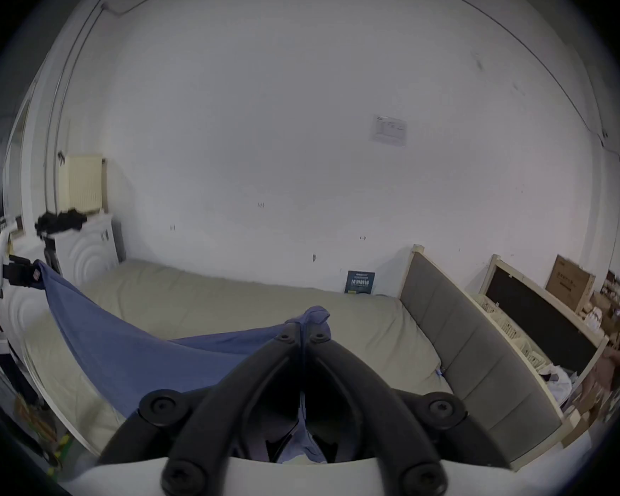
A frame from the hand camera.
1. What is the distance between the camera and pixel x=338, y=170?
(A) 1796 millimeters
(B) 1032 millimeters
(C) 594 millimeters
B
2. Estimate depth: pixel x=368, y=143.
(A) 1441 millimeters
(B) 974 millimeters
B
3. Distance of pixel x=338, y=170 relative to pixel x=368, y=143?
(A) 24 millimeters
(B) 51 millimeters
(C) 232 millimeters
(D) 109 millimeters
C
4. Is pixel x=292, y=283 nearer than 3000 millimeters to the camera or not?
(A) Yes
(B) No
A
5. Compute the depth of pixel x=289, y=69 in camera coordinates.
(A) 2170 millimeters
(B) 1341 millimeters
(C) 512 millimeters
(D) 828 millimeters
D
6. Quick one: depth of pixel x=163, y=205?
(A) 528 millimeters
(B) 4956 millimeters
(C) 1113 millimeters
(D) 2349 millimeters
C
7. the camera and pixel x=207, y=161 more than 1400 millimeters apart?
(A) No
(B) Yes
A
